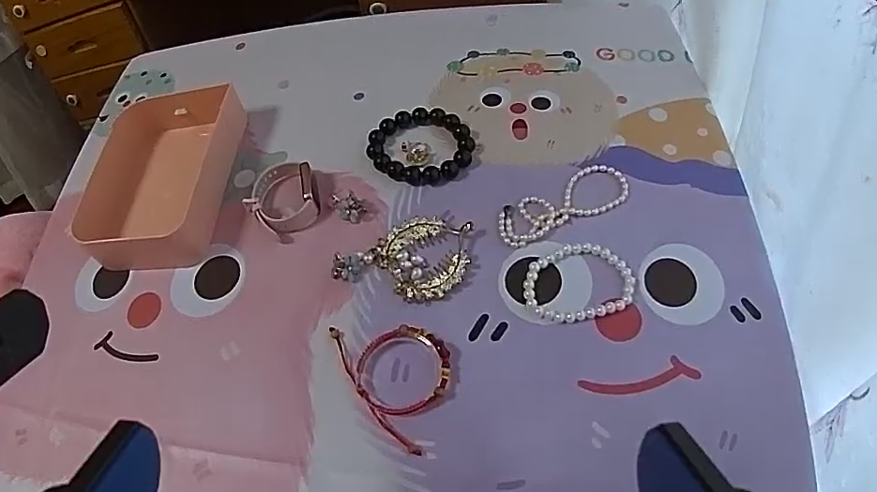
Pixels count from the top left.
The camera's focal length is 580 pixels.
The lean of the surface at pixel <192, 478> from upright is 90 degrees.
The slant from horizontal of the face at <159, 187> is 1 degree.
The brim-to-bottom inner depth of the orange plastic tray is 4 cm.
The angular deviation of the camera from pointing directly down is 35 degrees.
